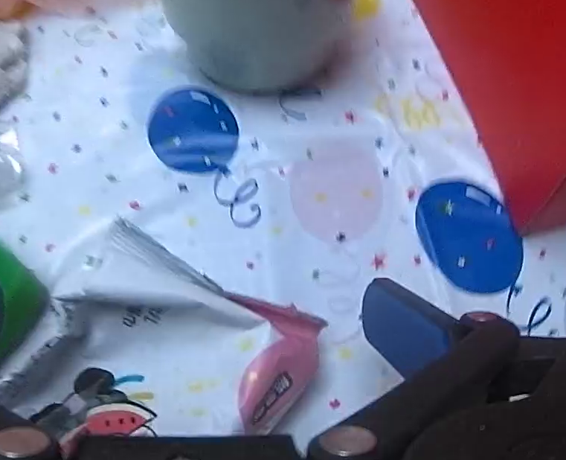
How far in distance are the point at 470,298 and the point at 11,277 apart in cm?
16.2

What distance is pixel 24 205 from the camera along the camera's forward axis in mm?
211

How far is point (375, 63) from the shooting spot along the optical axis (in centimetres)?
24.5

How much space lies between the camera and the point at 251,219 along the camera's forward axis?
211mm

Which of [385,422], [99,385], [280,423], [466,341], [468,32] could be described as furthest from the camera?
[468,32]

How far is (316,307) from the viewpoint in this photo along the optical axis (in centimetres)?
19.7

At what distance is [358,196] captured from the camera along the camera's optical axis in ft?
0.708

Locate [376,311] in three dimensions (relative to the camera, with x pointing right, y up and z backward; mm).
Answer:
(24, -21, -141)

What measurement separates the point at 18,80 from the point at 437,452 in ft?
0.802

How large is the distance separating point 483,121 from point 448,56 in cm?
4.0

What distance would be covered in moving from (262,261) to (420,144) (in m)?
0.083

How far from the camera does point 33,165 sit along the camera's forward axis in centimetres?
21.9

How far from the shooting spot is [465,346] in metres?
0.094

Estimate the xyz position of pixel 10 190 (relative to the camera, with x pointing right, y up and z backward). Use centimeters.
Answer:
(-11.4, 1.5, -21.2)

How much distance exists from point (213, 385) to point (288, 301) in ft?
0.170

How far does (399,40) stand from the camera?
0.252m

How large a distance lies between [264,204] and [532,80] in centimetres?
11.0

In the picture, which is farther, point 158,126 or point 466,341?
point 158,126

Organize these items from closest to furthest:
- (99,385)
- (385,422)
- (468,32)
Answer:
(385,422), (99,385), (468,32)

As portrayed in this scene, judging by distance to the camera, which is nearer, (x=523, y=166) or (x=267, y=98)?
(x=523, y=166)

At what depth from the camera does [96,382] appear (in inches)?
6.24

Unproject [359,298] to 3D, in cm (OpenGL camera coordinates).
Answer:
(2.8, -2.5, -19.9)

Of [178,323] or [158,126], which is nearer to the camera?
[178,323]
